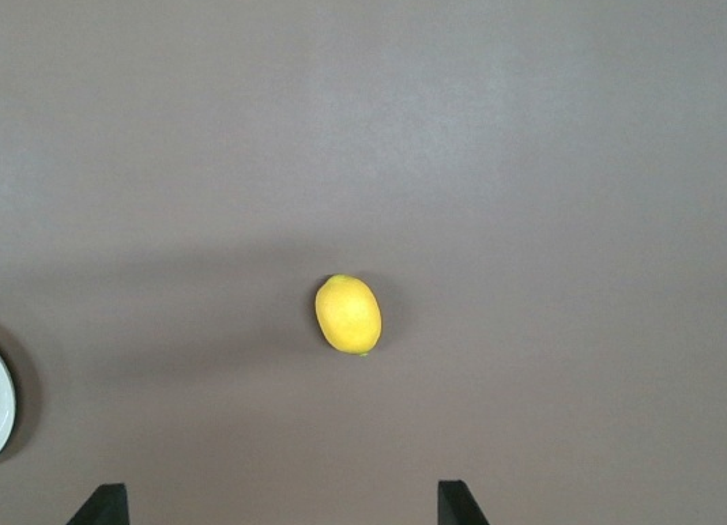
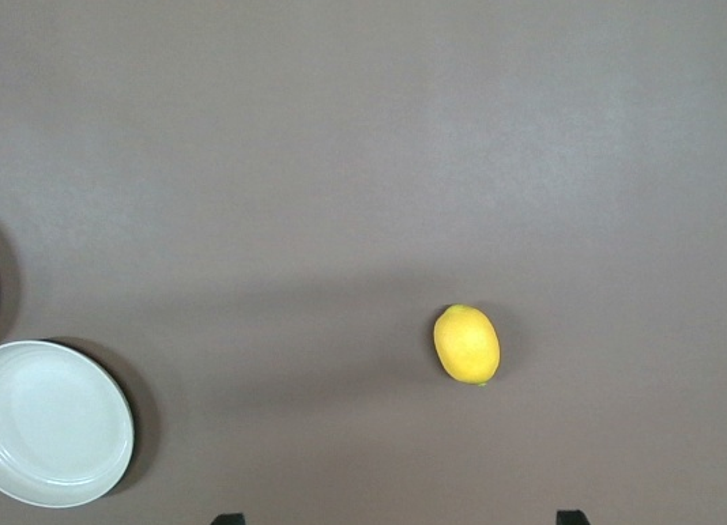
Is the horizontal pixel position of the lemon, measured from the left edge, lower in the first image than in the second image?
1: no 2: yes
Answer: 2
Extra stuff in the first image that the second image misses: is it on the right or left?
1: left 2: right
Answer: 2
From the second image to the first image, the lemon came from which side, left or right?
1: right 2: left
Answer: 1
